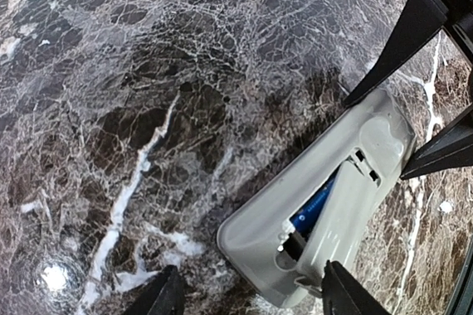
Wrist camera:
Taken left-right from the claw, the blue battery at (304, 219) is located 2.2 cm right.
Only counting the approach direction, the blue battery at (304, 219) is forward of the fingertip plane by 2.5 cm.
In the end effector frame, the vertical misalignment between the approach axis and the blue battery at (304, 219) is 0.6 cm up.
